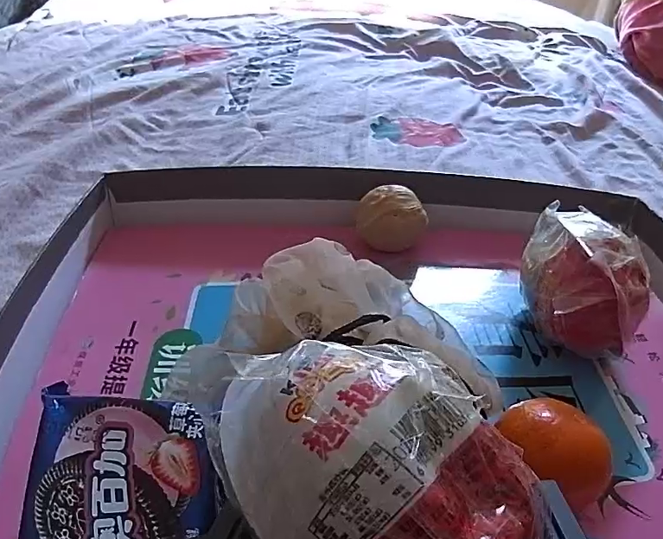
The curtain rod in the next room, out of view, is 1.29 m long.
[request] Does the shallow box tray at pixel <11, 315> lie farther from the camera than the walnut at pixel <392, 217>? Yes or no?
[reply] No
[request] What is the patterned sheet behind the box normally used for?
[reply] It is normally used to cover a bed.
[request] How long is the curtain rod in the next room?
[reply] The curtain rod in the next room is 1.29 m long.
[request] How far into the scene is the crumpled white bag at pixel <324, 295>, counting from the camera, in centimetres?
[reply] 14.8 cm
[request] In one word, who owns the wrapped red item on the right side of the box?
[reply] Unknown
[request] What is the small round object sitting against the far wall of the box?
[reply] A walnut
